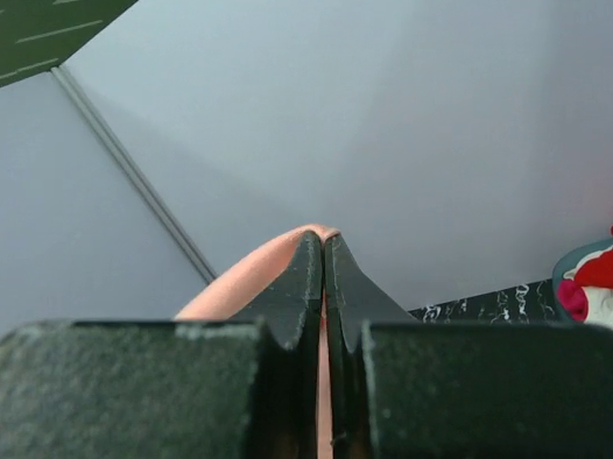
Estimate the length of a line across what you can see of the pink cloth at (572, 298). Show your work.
True span ≈ 7.0 cm
Edge pixels: (561, 283), (586, 315)
Span in the image = √((586 - 561)² + (315 - 283)²) = 41 px
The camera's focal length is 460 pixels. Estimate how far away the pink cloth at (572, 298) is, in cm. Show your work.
Distance from the camera = focal length × true span / span in the image = 460 × 7.0 / 41 = 78.5 cm
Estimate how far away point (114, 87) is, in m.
1.066
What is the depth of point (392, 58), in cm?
84.3
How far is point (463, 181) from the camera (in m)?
0.921
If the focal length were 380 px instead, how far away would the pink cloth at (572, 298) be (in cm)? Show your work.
Distance from the camera = focal length × true span / span in the image = 380 × 7.0 / 41 = 64.9 cm
